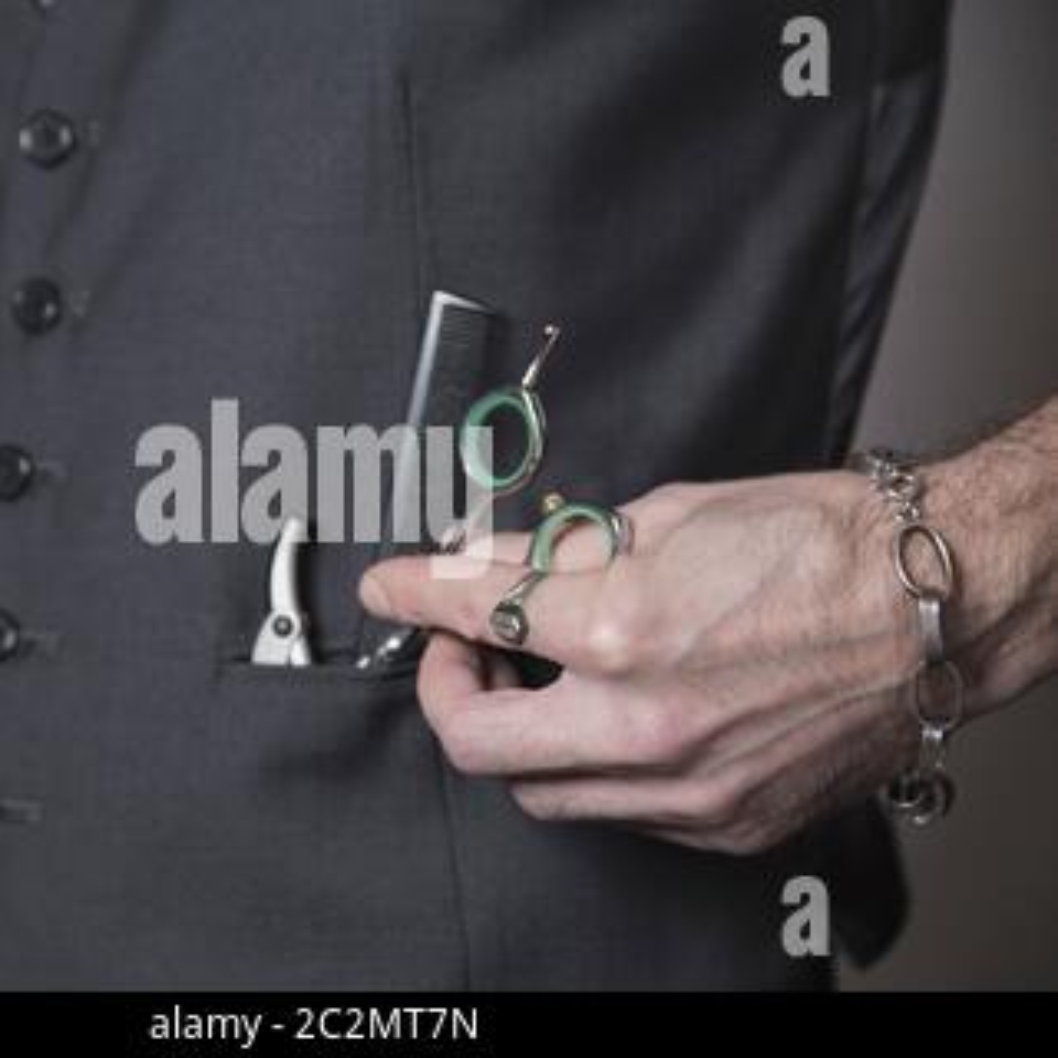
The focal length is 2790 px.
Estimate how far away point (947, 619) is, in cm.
56.9
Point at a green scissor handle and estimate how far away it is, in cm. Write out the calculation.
Position in the image: (527, 418)
Opposite edges: (481, 487), (553, 325)
Apparent size = √((553 − 481)² + (487 − 325)²) = 177 px
True size ≈ 3.8 cm
Distance from the camera = focal length × true size / apparent size = 2790 × 3.8 / 177 = 59.9 cm
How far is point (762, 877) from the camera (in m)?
0.646
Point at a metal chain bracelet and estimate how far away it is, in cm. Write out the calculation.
Position in the image: (930, 626)
Opposite edges: (900, 454), (937, 818)
Apparent size = √((937 − 900)² + (818 − 454)²) = 366 px
True size ≈ 7.5 cm
Distance from the camera = focal length × true size / apparent size = 2790 × 7.5 / 366 = 57.2 cm
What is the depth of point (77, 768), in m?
0.621
